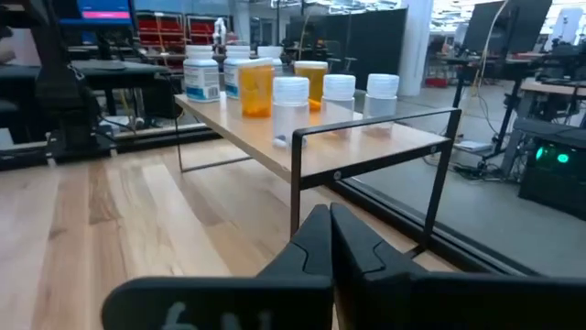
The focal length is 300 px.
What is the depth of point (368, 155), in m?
0.266
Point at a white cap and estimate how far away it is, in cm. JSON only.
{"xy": [289, 86], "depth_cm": 26.1}
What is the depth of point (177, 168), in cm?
58.1
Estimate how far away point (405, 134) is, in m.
0.331
